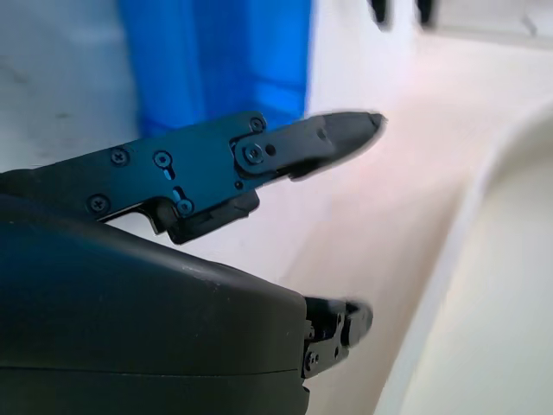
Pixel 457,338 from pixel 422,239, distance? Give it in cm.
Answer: 16.8 centimeters
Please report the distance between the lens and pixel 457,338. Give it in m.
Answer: 0.524 meters
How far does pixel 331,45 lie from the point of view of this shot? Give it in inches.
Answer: 18.8 inches
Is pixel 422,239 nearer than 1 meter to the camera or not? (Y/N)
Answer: Y
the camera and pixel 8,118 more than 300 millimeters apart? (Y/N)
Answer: N
